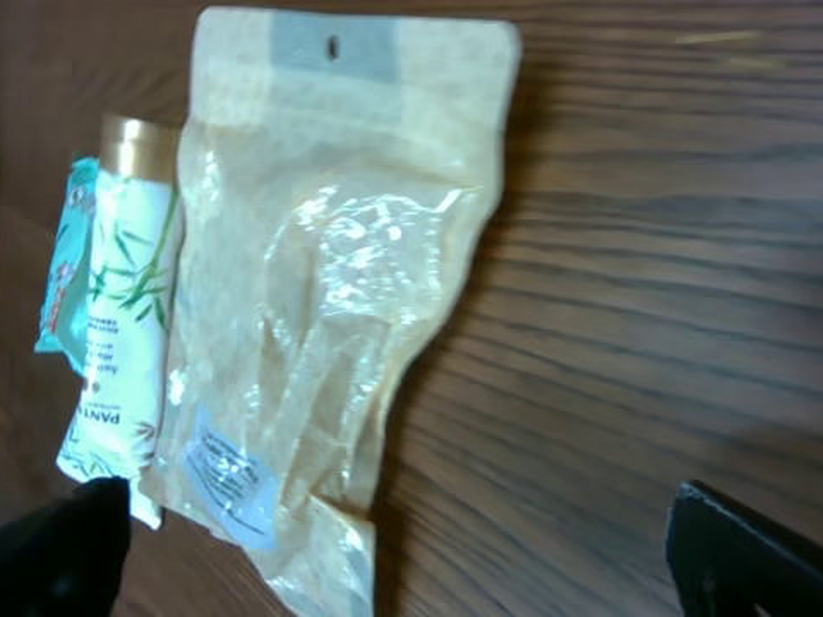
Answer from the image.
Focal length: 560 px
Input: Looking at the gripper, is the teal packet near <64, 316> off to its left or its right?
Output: To bring the tool in line with the teal packet near <64, 316>, nudge it left.
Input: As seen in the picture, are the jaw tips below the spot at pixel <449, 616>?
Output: No.
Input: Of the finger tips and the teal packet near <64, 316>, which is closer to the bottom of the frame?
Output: The finger tips are closer to the bottom edge than the teal packet near <64, 316>.
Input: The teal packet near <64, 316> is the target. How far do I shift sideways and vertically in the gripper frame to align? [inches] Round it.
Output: Aligning the claw with the teal packet near <64, 316> in gripper coordinates takes 7 in to the left and 2 in down.
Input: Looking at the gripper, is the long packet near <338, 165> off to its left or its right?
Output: To bring the tool in line with the long packet near <338, 165>, nudge it left.
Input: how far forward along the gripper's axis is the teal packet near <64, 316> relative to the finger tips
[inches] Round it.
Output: The fingertips would draw even with the teal packet near <64, 316> after a forward move of 7 in.
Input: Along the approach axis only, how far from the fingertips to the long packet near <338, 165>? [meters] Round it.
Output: To be level with the long packet near <338, 165>, the gripper must still advance 0.12 m.
